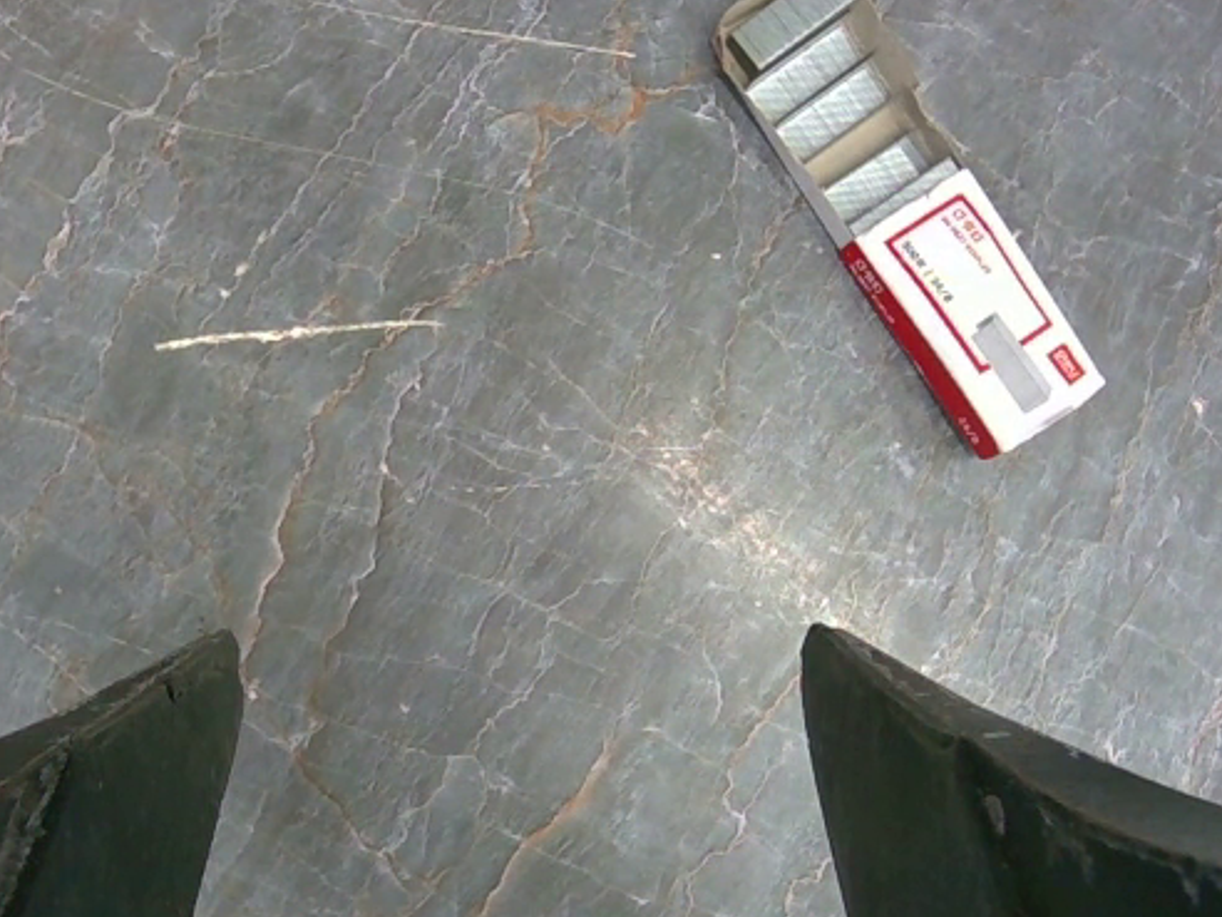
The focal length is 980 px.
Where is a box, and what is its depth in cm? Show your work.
Pixel: (810, 58)
Edges: (838, 249), (964, 170)
Size in pixels = sqrt((964 - 838)^2 + (249 - 170)^2) = 149 px
Real size: about 4.0 cm
Distance from the camera = focal length * real size / size in pixels = 980 * 4.0 / 149 = 26.3 cm
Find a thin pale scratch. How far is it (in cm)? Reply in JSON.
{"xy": [403, 324], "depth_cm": 24.6}
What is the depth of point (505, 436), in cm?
24.9
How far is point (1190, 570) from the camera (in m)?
0.276
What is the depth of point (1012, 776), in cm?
8.8
